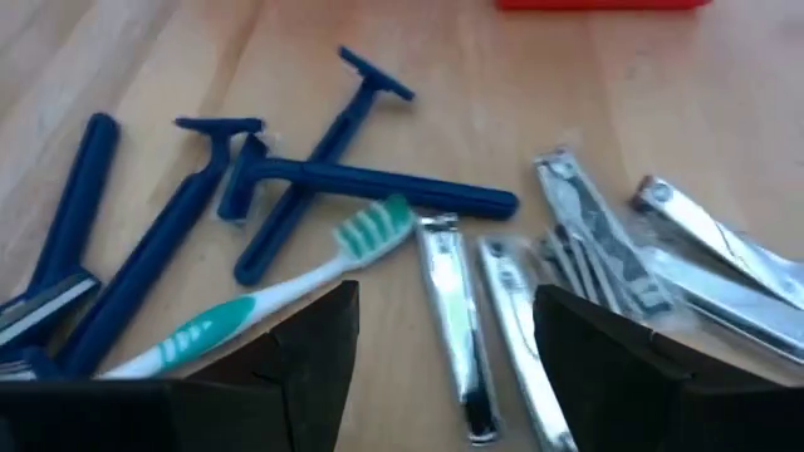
Prompt: Comparing the shiny metal nail clippers near (459, 329) with the white-and-teal toothbrush near (271, 291), which one lies closer to the fingertips of the gripper?
Response: shiny metal nail clippers

Prompt: Moving the dark blue plastic razors near (314, 170) horizontally to reach the shiny metal nail clippers near (459, 329): right or left?
Response: right

Prompt: The white-and-teal toothbrush near (271, 291) stays where it is. Does the dark blue plastic razors near (314, 170) need to move up or down in the image to get there?
Response: down

